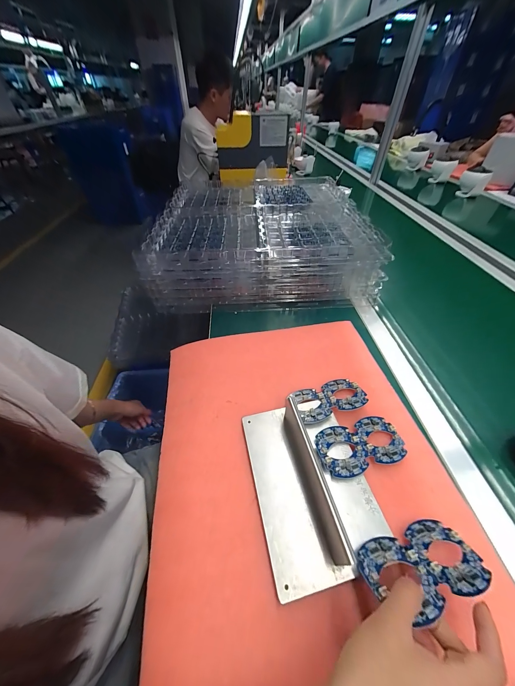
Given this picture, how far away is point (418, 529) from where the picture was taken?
0.889ft

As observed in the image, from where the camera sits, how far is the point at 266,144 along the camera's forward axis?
1159 mm

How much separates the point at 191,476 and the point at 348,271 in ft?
1.58

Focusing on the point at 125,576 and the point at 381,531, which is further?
the point at 125,576

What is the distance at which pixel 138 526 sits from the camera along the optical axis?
39.5cm

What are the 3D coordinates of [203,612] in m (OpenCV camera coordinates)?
(-0.054, 0.269, 0.236)

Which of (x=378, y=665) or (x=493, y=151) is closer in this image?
(x=378, y=665)

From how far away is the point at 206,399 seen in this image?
1.321ft

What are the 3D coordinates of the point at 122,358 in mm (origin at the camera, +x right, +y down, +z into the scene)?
(-566, 64, 996)

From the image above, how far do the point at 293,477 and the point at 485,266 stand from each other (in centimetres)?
85.7

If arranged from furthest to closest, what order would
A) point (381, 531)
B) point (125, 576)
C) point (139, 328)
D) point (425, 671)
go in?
1. point (139, 328)
2. point (125, 576)
3. point (381, 531)
4. point (425, 671)

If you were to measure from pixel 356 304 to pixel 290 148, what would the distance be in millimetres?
1164

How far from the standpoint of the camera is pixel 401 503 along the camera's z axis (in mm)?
290

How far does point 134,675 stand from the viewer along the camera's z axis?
32.6cm

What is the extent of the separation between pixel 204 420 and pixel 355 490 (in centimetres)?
22.9

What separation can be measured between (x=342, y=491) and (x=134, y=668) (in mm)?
386

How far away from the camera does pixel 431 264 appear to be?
830 mm

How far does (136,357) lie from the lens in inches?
39.84

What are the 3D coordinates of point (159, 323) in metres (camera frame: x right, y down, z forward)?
(-0.478, -0.097, 1.158)

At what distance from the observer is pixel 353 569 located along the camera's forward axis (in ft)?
0.82

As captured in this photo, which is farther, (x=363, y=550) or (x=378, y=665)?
(x=363, y=550)

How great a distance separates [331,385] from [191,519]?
10.85 inches

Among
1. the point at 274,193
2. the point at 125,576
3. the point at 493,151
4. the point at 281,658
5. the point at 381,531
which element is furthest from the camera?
the point at 493,151
